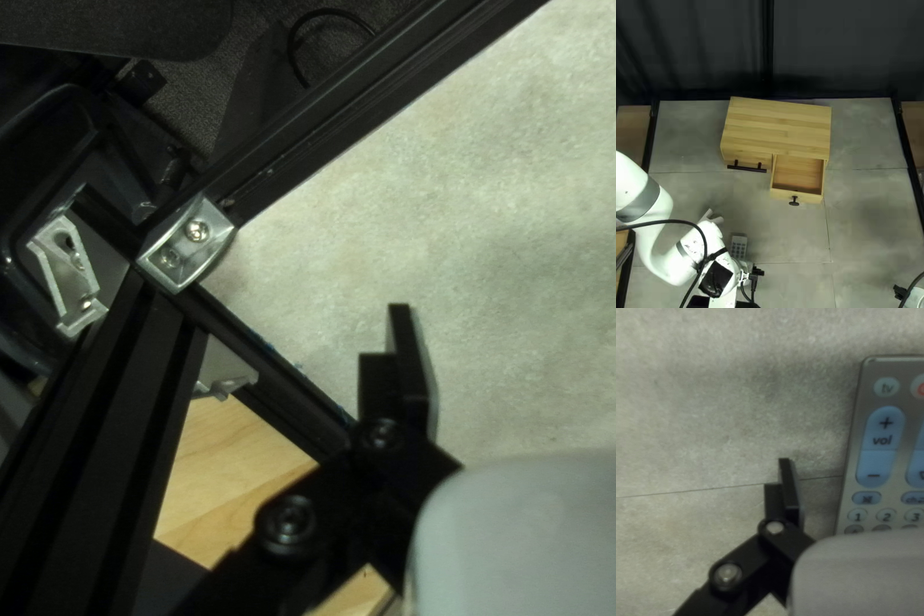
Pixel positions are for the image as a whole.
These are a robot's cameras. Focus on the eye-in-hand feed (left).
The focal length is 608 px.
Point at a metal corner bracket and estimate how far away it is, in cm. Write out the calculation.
Position in the image: (185, 242)
Opposite edges: (154, 279), (220, 210)
Size in the image = √((220 − 154)² + (279 − 210)²) = 95 px
True size ≈ 3.5 cm
Distance = focal length × true size ÷ size in the image = 608 × 3.5 ÷ 95 = 22.4 cm
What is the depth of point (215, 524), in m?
0.353
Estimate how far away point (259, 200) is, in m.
0.225
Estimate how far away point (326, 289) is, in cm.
25.0
